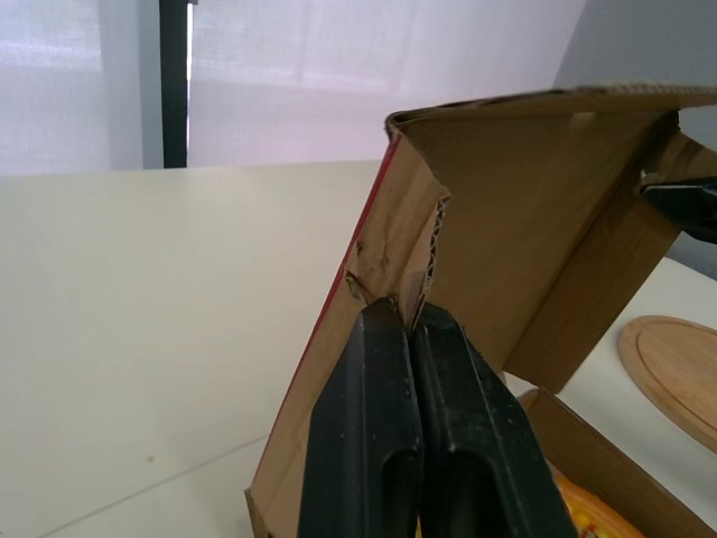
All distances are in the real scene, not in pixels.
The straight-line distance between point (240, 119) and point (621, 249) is 0.65 m.
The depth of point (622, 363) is 0.40 m.
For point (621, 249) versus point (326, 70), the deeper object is point (326, 70).
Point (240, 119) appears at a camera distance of 0.73 m.
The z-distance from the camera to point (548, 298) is 0.28 m.
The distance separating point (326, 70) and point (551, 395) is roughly 0.65 m.
